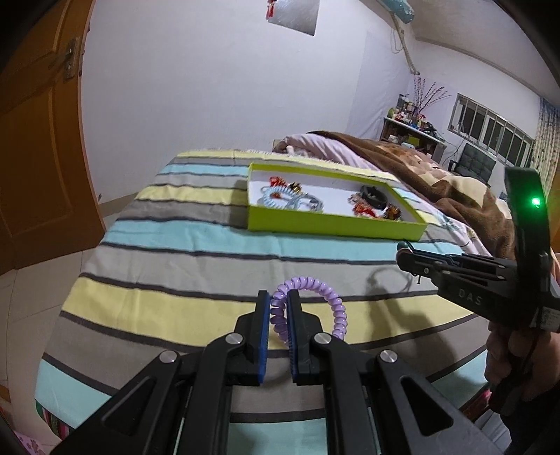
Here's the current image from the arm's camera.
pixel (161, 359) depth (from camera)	6 cm
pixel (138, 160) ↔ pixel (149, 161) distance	7 cm
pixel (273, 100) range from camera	124 cm
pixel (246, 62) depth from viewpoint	96 cm
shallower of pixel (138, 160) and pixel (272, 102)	pixel (138, 160)
